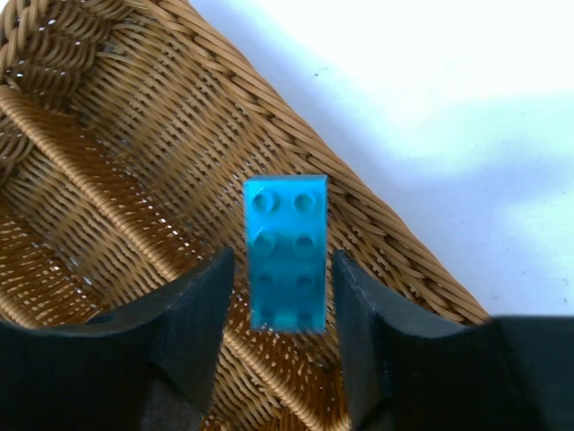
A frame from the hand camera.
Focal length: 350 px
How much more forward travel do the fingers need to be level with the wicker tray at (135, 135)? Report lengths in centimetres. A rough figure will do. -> 10
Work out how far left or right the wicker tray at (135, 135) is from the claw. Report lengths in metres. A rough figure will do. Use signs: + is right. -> -0.10
